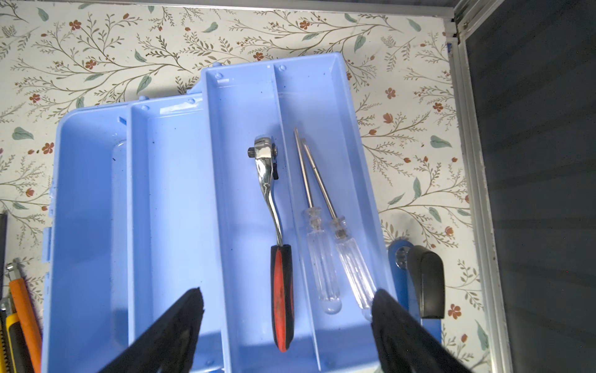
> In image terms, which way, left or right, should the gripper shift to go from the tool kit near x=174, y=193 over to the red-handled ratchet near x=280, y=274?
right
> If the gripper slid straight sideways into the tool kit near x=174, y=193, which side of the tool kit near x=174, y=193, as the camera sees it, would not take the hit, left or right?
left
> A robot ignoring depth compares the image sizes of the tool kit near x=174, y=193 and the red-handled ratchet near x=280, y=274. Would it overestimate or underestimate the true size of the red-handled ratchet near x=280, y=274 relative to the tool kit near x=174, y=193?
overestimate
